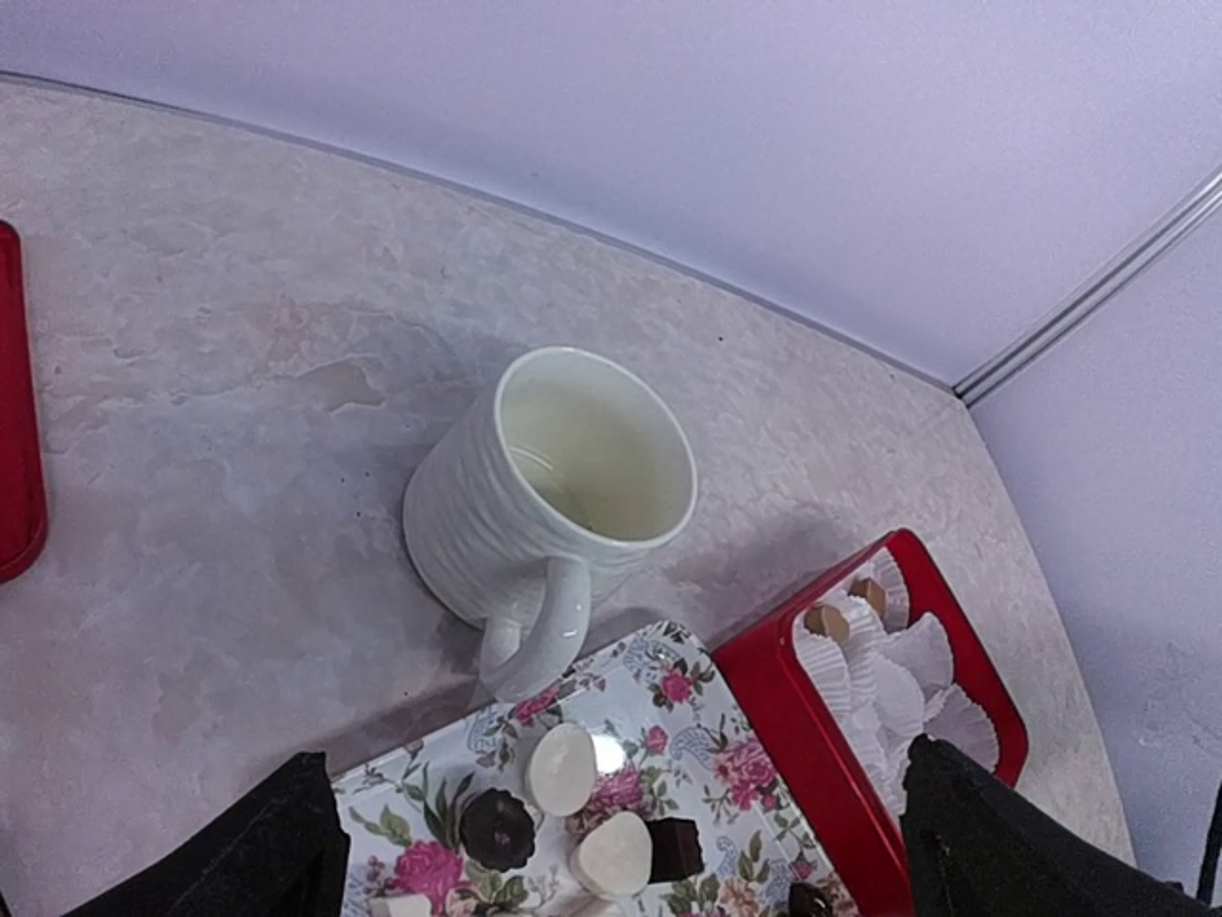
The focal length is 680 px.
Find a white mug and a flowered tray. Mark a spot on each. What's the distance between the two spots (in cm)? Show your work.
White mug: pixel (562, 478), depth ≈ 30.6 cm
Flowered tray: pixel (676, 746), depth ≈ 29.0 cm
Offset in the image plane ≈ 13.3 cm
Depth offset = 30.6 - 29.0 = 1.6 cm
Distance = √(offset in the image plane² + depth offset²) = √(13.3² + 1.6²) = 13.4 cm
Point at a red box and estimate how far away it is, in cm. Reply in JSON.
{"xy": [850, 820], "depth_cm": 27.1}
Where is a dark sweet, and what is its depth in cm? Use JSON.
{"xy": [493, 826], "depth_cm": 20.8}
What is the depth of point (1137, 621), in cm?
62.5
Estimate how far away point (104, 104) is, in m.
0.282
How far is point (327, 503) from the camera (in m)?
0.262
